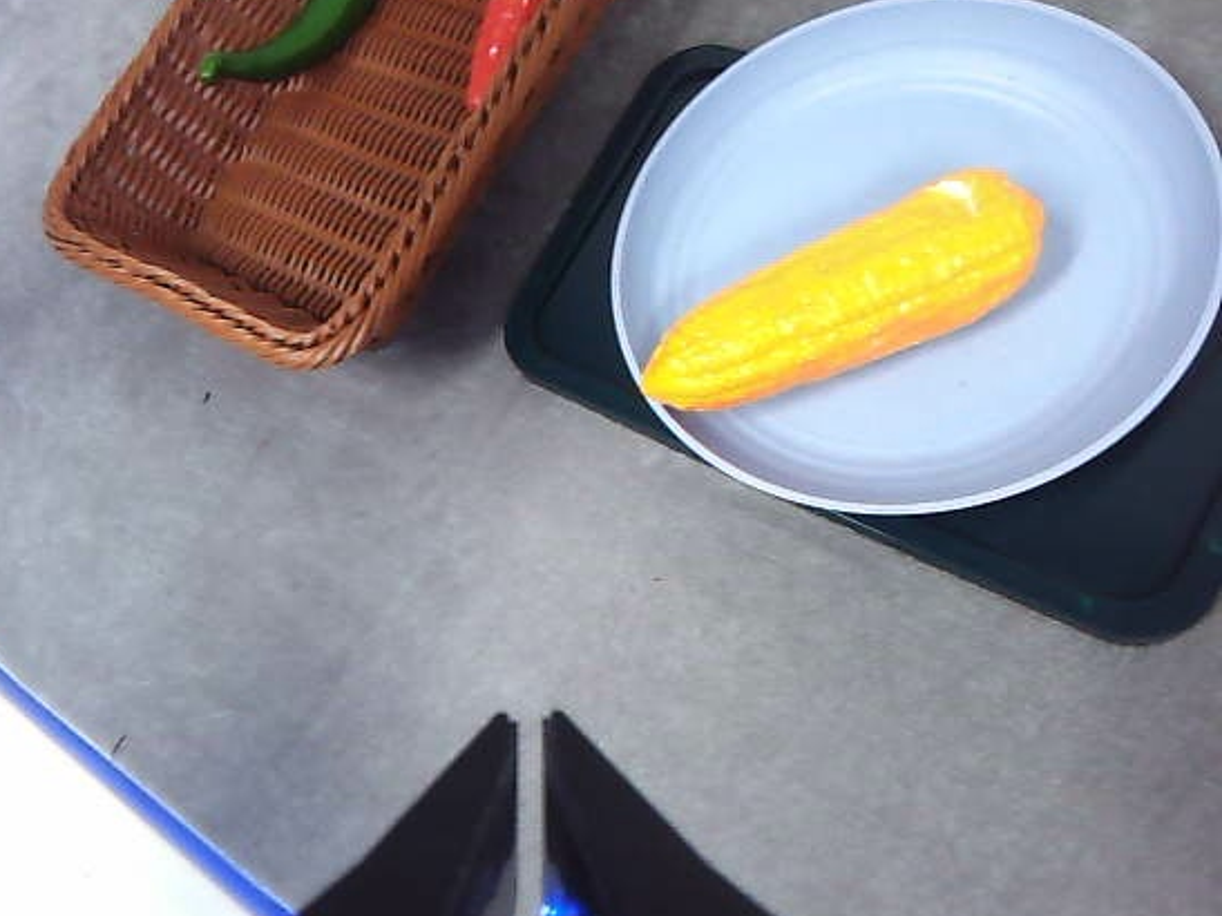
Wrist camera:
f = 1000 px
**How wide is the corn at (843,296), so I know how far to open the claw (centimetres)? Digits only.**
4.4

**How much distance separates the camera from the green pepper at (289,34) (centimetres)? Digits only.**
46.7

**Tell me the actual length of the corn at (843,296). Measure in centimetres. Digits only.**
13.6

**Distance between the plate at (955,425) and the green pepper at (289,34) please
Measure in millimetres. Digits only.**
340

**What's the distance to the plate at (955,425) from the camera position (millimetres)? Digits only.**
344

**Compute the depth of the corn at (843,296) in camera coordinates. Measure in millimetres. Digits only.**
327

